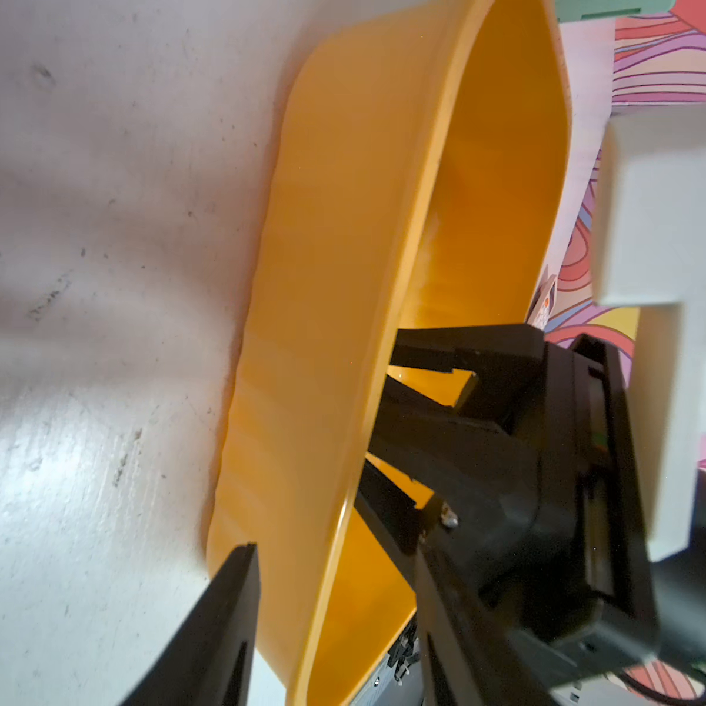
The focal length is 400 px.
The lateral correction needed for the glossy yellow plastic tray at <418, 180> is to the right.
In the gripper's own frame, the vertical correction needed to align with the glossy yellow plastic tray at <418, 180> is 0.079 m up.
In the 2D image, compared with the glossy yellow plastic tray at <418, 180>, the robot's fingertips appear lower.
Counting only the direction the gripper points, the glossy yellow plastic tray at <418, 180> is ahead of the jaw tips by 0.033 m.
